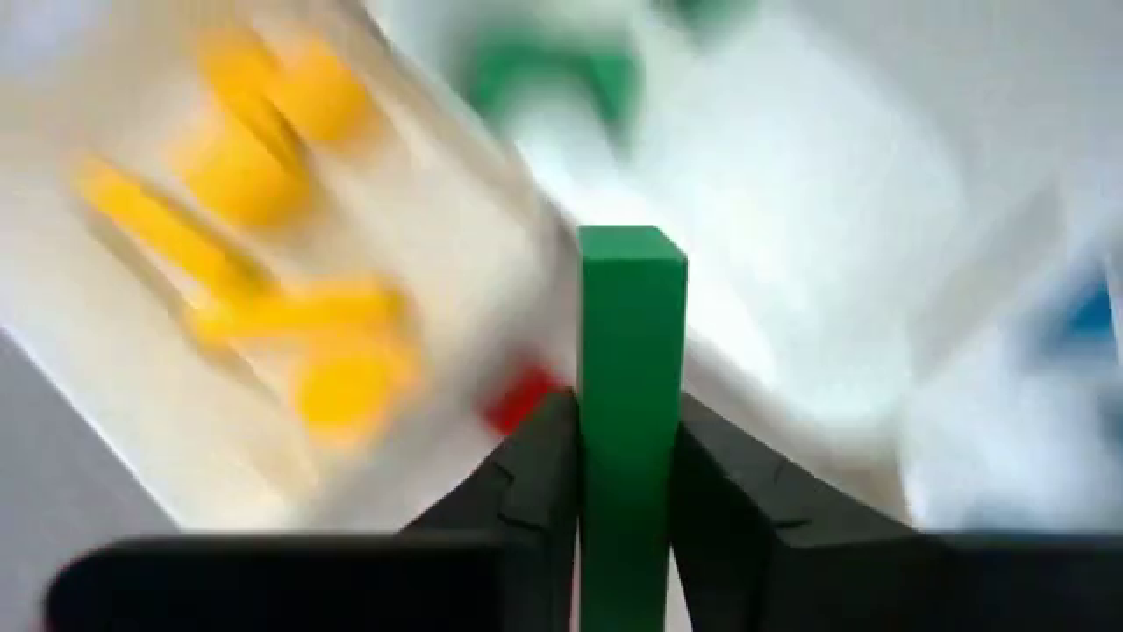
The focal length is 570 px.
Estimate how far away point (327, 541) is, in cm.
3.4
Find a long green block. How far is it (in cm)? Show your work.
Pixel: (627, 367)
Endpoints: (579, 428), (676, 429)
Size in the image = √((676 − 579)² + (429 − 428)²) = 97 px
Physical size ≈ 1.4 cm
Distance = focal length × physical size ÷ size in the image = 570 × 1.4 ÷ 97 = 8.2 cm
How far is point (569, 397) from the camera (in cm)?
9.9
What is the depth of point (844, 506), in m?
0.063
